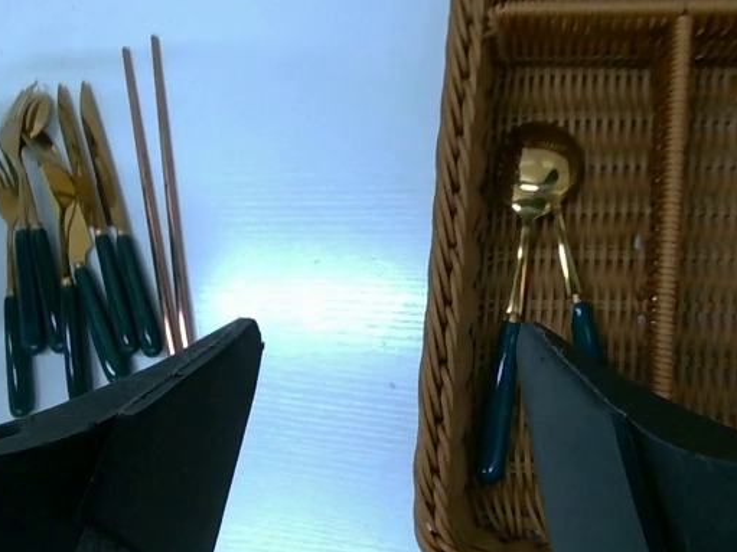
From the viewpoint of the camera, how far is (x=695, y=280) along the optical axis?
0.906ft

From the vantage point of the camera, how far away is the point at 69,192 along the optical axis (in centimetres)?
39.0

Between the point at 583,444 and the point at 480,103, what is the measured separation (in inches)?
8.54

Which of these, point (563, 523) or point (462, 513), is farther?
point (462, 513)

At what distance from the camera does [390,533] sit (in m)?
0.317

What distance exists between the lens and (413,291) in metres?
0.324

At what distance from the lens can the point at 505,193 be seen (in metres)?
0.299

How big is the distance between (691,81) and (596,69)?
0.049m

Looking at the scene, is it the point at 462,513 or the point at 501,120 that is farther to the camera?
the point at 501,120

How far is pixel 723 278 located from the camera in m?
0.273

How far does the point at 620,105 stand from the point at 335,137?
0.164 meters

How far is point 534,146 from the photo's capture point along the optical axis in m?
0.299

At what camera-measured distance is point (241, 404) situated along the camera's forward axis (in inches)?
5.48

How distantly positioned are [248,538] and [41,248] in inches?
8.98

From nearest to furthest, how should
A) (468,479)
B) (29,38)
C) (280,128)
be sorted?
(468,479) → (280,128) → (29,38)

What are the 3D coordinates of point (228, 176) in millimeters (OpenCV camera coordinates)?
(-88, -63, 362)

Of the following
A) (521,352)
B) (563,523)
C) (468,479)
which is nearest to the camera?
(563,523)

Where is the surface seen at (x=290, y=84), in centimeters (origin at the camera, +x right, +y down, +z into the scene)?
(-4.8, -12.0, 35.5)

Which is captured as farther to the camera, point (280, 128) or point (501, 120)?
point (280, 128)

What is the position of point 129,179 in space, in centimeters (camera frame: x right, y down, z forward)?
(-15.7, -6.4, 38.2)

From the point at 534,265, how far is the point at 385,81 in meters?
0.142

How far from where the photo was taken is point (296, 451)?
0.336m

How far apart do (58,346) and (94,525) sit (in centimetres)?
34.3
